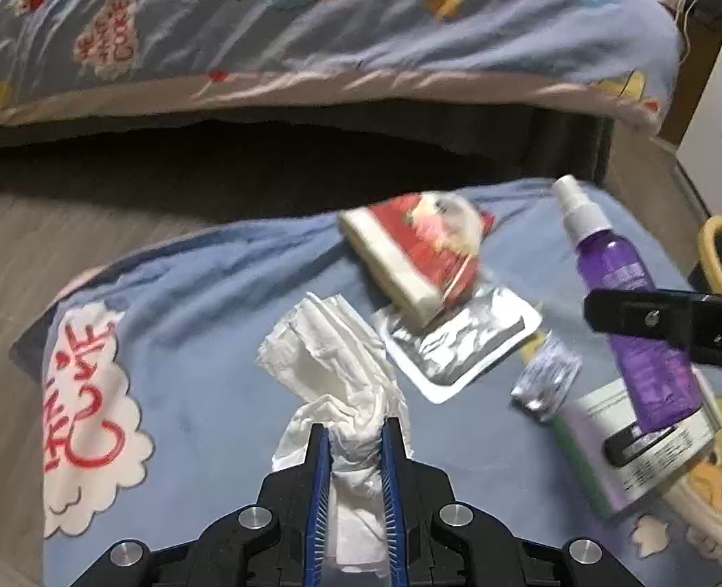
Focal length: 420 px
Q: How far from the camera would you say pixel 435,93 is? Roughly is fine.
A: Roughly 45 cm from the viewpoint.
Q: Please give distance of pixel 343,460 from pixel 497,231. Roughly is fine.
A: Approximately 26 cm.
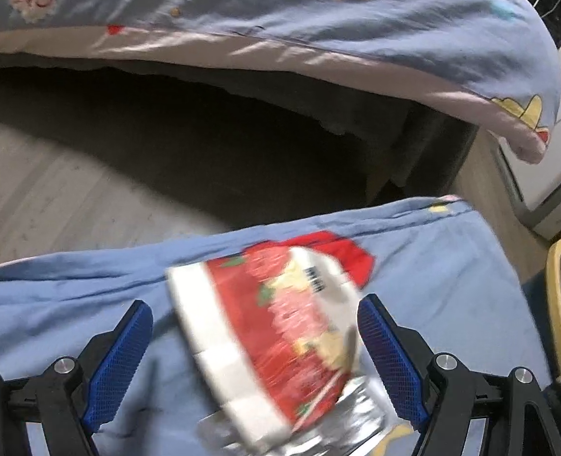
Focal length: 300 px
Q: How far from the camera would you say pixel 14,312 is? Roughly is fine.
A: Roughly 11 cm from the viewpoint.
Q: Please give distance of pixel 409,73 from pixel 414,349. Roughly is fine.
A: Approximately 27 cm.
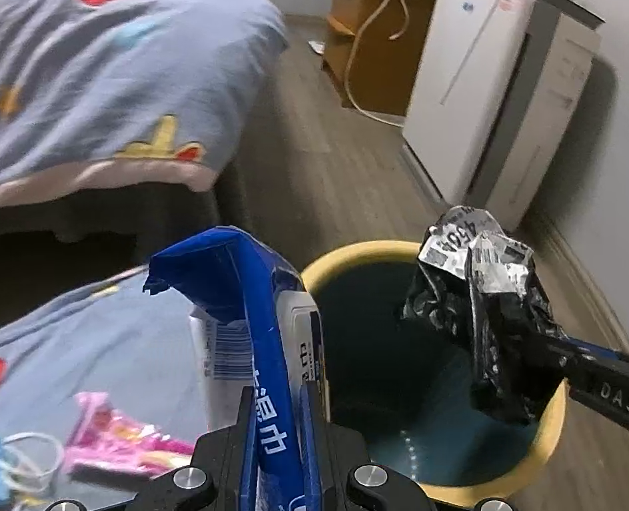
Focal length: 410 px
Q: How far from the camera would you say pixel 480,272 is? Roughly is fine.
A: Roughly 22 cm from the viewpoint.
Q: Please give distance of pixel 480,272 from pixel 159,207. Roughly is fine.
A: Approximately 39 cm.
